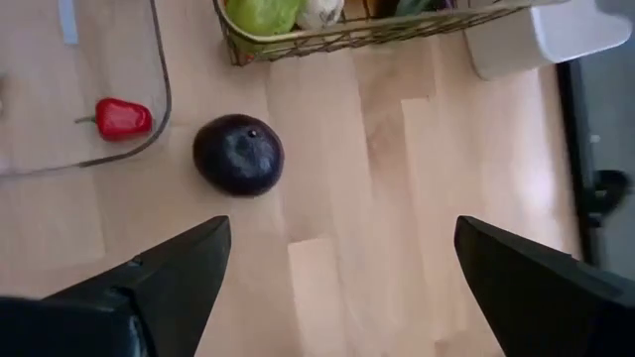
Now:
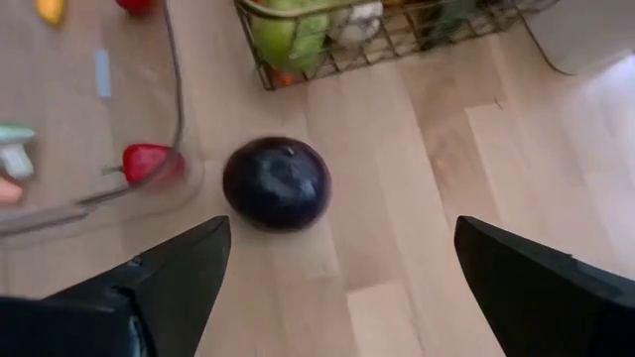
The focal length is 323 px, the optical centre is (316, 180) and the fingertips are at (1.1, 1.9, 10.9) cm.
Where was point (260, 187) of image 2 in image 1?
[226, 161]
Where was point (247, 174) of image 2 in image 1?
[216, 147]
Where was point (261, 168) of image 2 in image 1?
[228, 144]
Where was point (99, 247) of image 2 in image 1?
[69, 192]
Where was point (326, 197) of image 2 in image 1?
[280, 172]
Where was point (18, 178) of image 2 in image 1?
out of view
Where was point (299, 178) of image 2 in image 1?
[259, 157]
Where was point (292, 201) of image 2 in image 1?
[252, 175]
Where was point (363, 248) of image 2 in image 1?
[305, 210]
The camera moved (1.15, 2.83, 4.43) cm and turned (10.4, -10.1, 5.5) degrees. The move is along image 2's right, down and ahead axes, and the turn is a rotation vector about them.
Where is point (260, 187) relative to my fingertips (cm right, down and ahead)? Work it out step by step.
Same point in image 1: (226, 161)
Lens distortion: small
With the camera's turn undone = (226, 161) rotated by (-10.4, 10.1, -5.5) degrees = (286, 225)
Shift in y = 225 - 187 = 38 px
Pixels from centre = 225 - 180 = 45 px
Depth = (focal length * move down - pixels from centre * move ahead) / shift = (323 * 2.83 - 45 * 4.43) / 38 = (914.09 - 199.35) / 38 = 714.74 / 38 = 18.8 cm
Right of the camera = (x - centre x) * depth / focal length = (260 - 316) * 18.8 / 323 = -3.3 cm
Down from the camera = (y - centre y) * depth / focal length = (187 - 180) * 18.8 / 323 = 0.4 cm
Offset = (right, down, depth) - fingertips = (-3.3, 0.4, 18.8) - (1.1, 1.9, 10.9) = (-4.4, -1.5, 7.9) cm
Would the fingertips close on that exact spot? no
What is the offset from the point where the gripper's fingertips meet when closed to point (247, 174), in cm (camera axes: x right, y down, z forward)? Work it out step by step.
Same point in image 1: (216, 147)
Lens distortion: small
With the camera's turn undone = (216, 147) rotated by (-10.4, 10.1, -5.5) degrees = (276, 213)
Shift in y = 213 - 174 = 39 px
Pixels from centre = 213 - 180 = 33 px
Depth = (focal length * move down - pixels from centre * move ahead) / shift = (323 * 2.83 - 33 * 4.43) / 39 = (914.09 - 146.19) / 39 = 767.9 / 39 = 19.7 cm
Right of the camera = (x - centre x) * depth / focal length = (247 - 316) * 19.7 / 323 = -4.2 cm
Down from the camera = (y - centre y) * depth / focal length = (174 - 180) * 19.7 / 323 = -0.4 cm
Offset = (right, down, depth) - fingertips = (-4.2, -0.4, 19.7) - (1.1, 1.9, 10.9) = (-5.3, -2.3, 8.8) cm
Would the fingertips close on that exact spot? no
